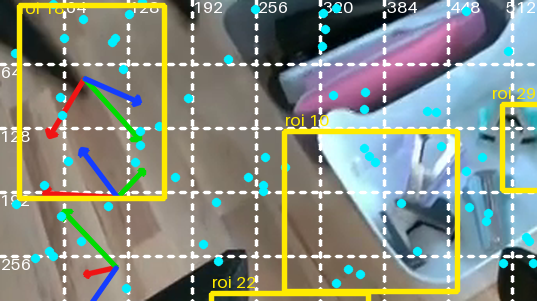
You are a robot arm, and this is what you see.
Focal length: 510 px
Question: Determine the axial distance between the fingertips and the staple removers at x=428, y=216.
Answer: 220 millimeters

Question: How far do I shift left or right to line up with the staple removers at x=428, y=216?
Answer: 54 millimeters to the right

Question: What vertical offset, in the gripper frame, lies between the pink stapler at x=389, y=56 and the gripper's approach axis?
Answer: 10 millimeters up

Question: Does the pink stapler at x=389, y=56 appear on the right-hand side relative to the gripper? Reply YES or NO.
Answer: YES

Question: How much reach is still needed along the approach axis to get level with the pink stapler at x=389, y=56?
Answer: 292 millimeters

